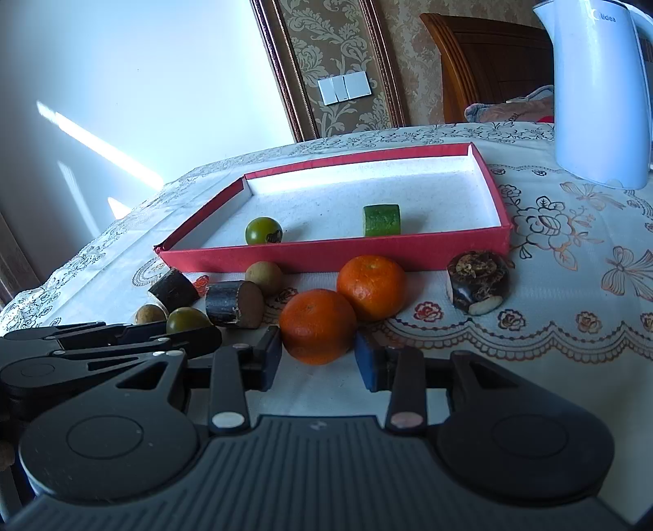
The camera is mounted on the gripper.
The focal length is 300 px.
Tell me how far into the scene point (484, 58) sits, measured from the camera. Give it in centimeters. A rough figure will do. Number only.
92
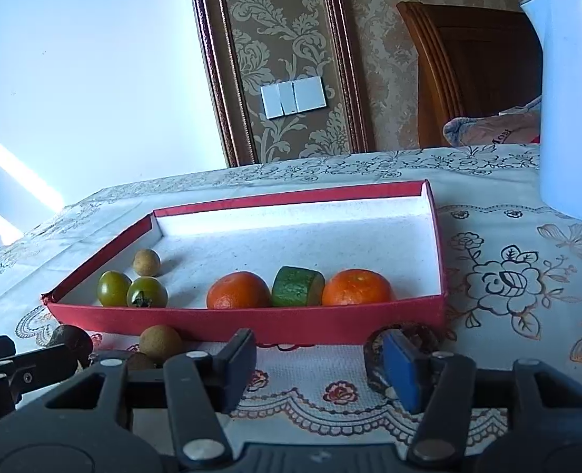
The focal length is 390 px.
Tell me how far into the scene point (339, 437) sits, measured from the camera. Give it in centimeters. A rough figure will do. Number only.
17
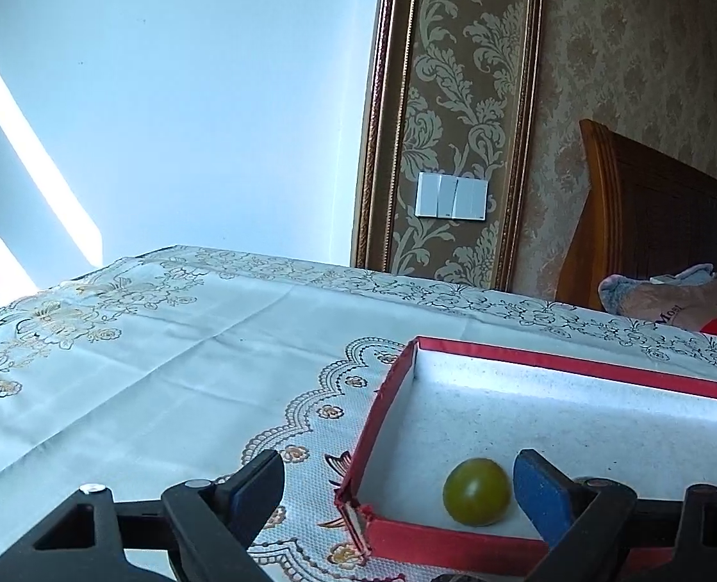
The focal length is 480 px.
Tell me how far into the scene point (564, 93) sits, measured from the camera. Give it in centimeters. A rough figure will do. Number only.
110
